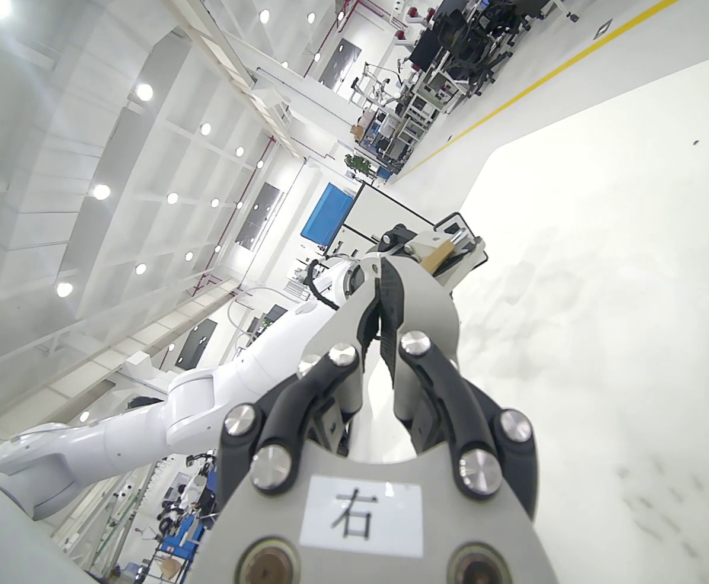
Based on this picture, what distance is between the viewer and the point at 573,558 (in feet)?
0.536

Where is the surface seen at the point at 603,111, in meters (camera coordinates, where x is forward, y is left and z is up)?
(0.297, -0.303, 0.219)

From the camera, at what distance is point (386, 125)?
5395mm

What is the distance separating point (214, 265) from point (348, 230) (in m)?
5.358

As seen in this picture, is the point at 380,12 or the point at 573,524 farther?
the point at 380,12

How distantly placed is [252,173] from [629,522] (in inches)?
274.92

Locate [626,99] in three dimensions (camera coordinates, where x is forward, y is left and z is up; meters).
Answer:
(0.267, -0.306, 0.215)

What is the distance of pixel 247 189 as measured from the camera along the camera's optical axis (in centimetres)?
616.4

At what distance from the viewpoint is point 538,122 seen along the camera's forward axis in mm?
1920

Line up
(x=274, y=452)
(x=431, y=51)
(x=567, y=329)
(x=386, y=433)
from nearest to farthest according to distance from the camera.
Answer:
(x=274, y=452)
(x=567, y=329)
(x=386, y=433)
(x=431, y=51)

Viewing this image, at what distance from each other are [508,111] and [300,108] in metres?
3.833

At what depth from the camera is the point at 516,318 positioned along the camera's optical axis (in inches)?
12.11

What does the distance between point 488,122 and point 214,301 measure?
235.78 inches

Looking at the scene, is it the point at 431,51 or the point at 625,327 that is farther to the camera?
the point at 431,51

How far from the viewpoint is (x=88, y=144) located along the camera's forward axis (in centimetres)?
273.6

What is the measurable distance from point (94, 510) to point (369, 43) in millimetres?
9554

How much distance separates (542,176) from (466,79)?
15.950 ft

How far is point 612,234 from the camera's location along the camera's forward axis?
23.3cm

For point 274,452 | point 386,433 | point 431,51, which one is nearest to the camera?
point 274,452

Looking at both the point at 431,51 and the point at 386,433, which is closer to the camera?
the point at 386,433

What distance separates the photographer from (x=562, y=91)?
1771 mm

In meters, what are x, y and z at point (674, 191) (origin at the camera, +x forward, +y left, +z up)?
(0.191, -0.256, 0.079)

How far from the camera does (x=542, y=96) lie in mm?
2020
